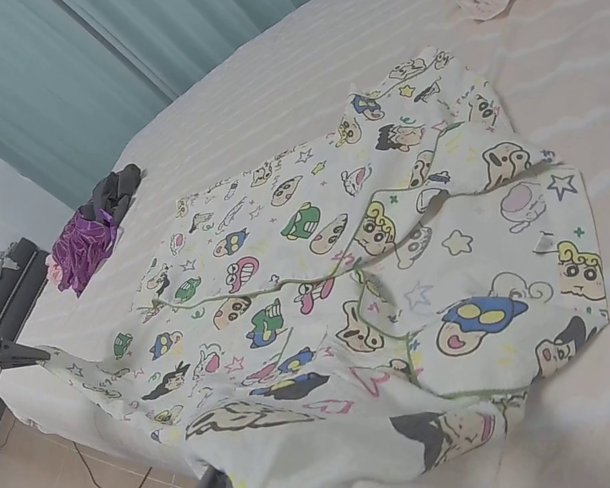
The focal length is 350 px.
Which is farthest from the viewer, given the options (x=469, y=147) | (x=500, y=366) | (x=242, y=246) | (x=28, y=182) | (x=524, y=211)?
(x=28, y=182)

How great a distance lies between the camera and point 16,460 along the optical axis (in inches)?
52.38

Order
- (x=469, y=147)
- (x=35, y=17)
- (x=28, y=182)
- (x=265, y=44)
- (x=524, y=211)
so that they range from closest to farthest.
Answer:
(x=524, y=211), (x=469, y=147), (x=265, y=44), (x=35, y=17), (x=28, y=182)

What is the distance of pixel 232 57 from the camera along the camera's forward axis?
1.377 m

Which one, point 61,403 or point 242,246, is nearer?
point 242,246

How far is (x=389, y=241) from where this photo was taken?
0.307 meters

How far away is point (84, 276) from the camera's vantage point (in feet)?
2.562

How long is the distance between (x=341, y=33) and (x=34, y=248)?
2707 millimetres

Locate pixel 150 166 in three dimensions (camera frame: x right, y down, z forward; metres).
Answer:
(-0.503, -0.266, 1.069)

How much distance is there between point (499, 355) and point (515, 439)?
55 mm

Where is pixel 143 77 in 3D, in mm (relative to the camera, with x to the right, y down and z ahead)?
(-858, -948, 1709)

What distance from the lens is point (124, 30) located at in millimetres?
1510

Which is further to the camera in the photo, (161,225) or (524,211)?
(161,225)

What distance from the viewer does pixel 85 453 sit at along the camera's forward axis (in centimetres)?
104.3

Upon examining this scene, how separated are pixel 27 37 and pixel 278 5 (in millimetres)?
1421

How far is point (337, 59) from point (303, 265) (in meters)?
0.491

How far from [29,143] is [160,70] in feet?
4.095

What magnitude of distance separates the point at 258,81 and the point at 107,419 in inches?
33.42

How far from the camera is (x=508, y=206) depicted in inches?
10.56

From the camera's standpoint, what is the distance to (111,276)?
27.36 inches

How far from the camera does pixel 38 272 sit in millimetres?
2168

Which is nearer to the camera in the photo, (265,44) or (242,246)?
(242,246)

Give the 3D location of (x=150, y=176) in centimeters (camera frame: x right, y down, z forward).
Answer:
(-45.6, -21.1, 97.3)
